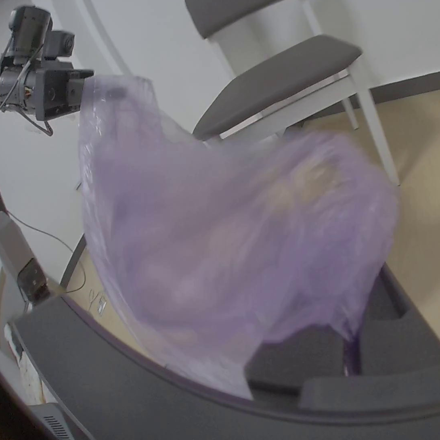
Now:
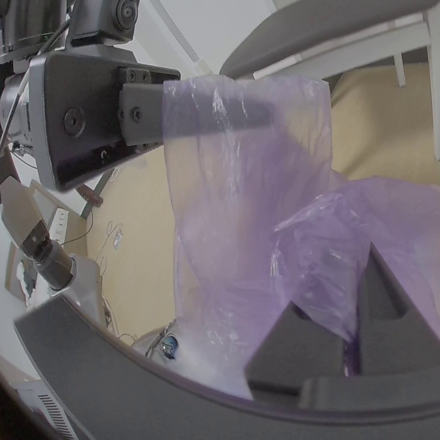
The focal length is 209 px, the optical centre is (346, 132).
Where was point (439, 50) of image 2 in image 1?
[365, 95]
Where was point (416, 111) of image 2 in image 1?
[370, 148]
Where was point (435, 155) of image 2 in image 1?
[390, 183]
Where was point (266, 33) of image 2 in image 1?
[228, 100]
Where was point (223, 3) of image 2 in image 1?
[189, 73]
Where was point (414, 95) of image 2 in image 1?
[367, 135]
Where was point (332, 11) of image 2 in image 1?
[277, 79]
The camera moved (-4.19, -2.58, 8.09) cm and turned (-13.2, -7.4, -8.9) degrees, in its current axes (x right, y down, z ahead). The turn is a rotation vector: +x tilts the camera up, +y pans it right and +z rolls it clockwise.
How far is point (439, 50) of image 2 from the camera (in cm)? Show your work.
Match in image 1: (365, 95)
Lens distortion: too large to triangulate
Estimated depth: about 32.6 cm
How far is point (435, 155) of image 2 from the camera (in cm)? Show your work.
Match in image 1: (390, 183)
Lens distortion: too large to triangulate
Estimated depth: about 55.0 cm
